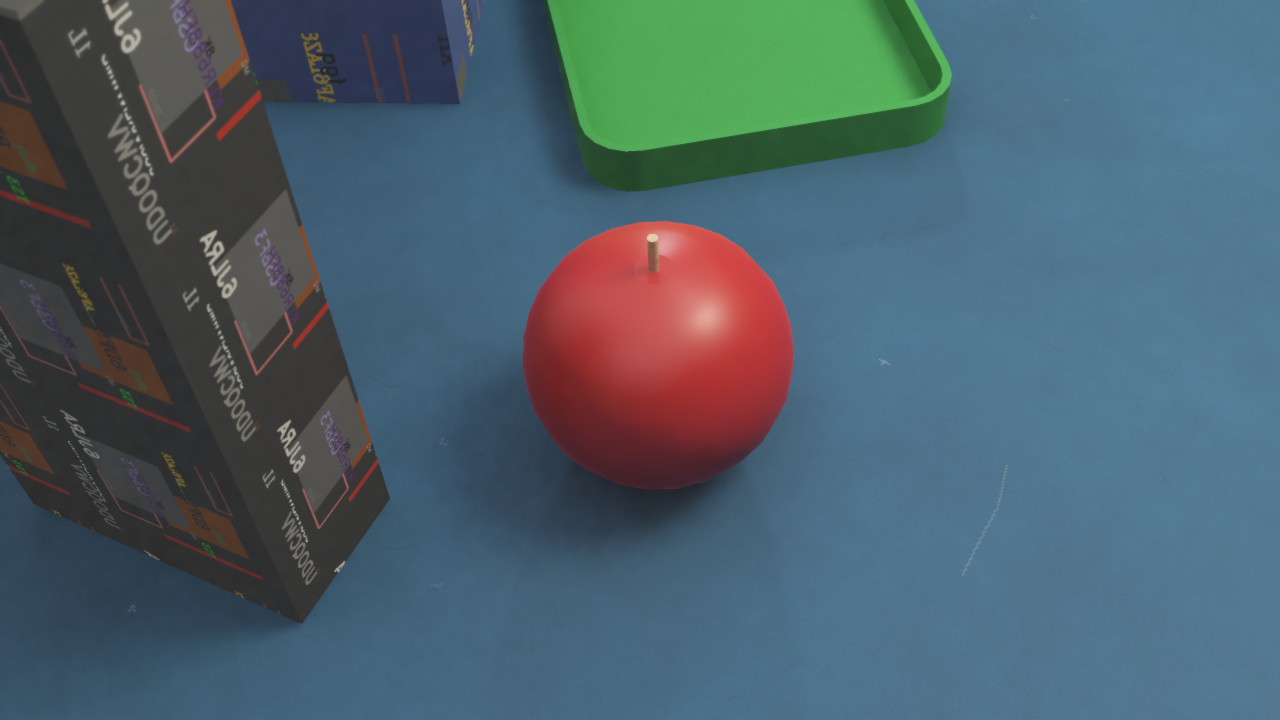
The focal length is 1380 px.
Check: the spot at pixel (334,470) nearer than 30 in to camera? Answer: Yes
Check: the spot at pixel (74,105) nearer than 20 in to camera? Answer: Yes
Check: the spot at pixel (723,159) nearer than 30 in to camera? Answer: Yes
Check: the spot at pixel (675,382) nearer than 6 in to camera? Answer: No
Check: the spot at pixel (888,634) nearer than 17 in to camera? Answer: Yes
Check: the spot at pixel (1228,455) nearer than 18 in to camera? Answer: Yes
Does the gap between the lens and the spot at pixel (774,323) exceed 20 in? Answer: No
